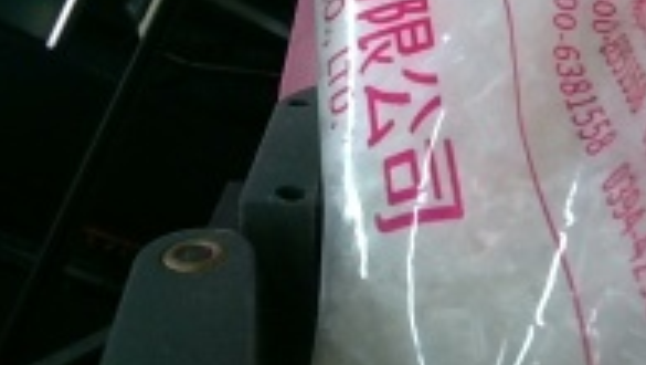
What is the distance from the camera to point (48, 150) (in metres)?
1.863

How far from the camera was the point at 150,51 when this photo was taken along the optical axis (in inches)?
49.19

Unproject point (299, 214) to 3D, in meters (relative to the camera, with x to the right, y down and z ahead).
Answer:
(-0.002, 0.004, 0.087)

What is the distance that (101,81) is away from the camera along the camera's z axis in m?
1.707

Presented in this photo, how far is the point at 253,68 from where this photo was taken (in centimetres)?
182.0

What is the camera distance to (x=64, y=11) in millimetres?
1691

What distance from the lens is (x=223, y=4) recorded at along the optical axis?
1.718m

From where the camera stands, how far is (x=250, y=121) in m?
1.850

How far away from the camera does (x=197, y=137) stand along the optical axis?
1.810 meters

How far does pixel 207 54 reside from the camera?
5.906 feet
